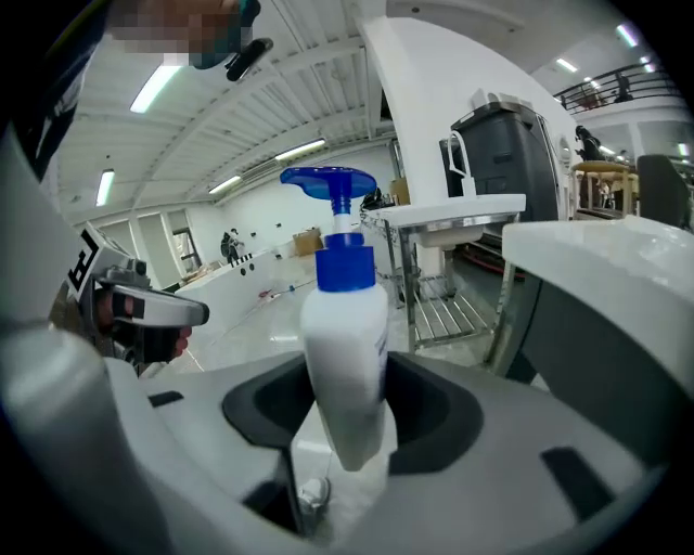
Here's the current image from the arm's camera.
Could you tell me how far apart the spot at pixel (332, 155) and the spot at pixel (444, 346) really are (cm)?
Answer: 493.3 cm.
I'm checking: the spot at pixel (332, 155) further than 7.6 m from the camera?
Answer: No.
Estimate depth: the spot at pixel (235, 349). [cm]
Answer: 119.8 cm.
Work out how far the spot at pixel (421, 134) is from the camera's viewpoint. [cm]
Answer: 88.7 cm.
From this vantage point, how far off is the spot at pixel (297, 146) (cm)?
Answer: 304.9 cm.
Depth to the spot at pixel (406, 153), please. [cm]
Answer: 98.8 cm.
